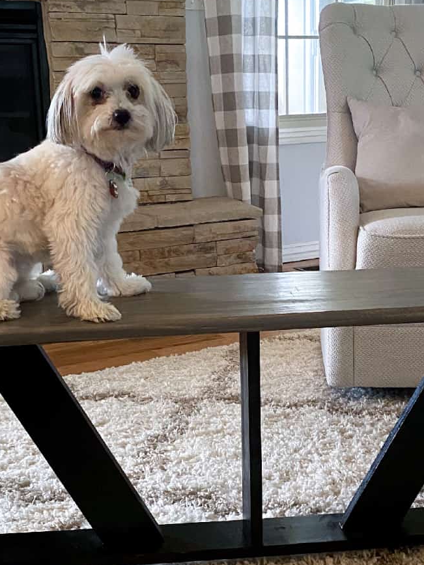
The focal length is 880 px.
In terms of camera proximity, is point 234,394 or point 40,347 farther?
point 234,394

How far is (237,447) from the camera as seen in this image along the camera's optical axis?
2.12m

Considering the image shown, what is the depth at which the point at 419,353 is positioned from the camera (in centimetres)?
233

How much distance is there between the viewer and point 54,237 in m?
1.51

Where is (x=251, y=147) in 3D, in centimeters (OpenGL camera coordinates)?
(19, 63, -422)

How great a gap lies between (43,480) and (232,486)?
16.5 inches

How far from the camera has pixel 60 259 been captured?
4.91 ft

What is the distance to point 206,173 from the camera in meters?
4.27

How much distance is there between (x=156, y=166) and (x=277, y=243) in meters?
0.70

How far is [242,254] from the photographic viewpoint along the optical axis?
12.7 feet

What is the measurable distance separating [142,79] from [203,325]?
18.0 inches

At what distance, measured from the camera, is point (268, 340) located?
314 centimetres

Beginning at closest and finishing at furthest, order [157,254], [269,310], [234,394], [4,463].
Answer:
[269,310]
[4,463]
[234,394]
[157,254]

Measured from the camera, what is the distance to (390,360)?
234 cm

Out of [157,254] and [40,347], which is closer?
[40,347]

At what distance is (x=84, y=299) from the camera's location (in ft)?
4.78

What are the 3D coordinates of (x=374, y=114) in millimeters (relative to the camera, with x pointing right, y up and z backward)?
(504, 517, -2781)

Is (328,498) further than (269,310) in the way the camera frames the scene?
Yes

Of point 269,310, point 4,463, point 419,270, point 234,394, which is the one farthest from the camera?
point 234,394

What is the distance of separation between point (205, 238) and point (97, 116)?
2255mm

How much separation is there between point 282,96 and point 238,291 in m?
3.20

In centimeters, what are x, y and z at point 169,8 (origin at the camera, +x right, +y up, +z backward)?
(-18, 116, -390)

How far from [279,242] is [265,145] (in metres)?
0.45
